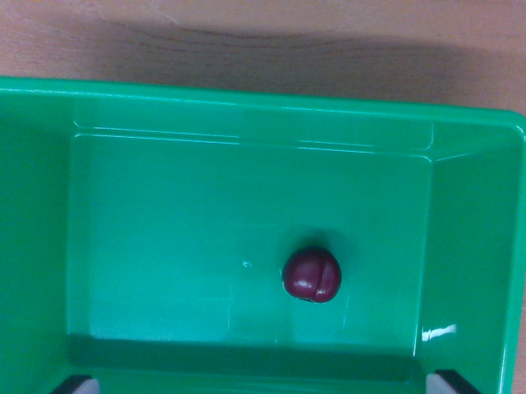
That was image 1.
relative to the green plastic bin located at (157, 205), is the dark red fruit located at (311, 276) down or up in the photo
Down
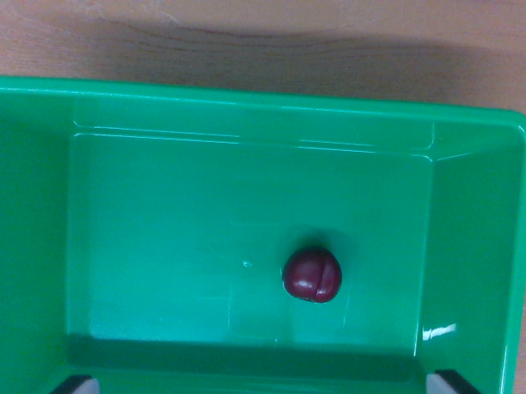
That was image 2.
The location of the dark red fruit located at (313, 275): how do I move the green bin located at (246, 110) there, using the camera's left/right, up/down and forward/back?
Right 2.2 inches, down 5.1 inches, forward 3.7 inches
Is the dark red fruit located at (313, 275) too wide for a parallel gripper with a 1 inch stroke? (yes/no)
Yes
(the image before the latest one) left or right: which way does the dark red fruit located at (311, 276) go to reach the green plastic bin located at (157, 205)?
Left
